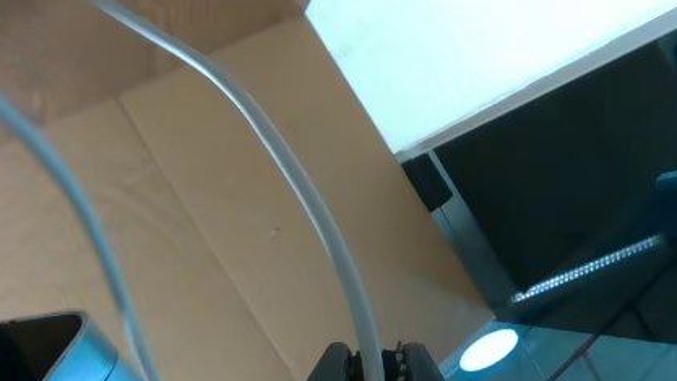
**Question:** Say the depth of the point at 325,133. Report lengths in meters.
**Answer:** 1.075 meters

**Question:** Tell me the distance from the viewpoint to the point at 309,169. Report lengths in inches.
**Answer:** 41.6 inches

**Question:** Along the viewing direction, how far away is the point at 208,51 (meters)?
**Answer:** 1.029 meters

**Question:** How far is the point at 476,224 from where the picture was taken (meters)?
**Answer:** 1.140 meters

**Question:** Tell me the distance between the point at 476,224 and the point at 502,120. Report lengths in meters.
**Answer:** 0.318 meters

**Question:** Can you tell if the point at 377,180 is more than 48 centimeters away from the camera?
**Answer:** Yep

